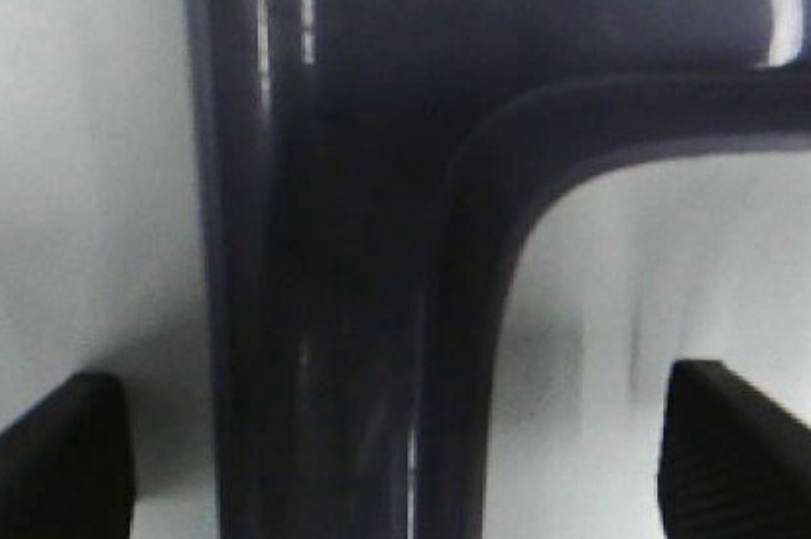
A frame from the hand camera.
how far r the fingers from the handle at x=331, y=419 0.8cm
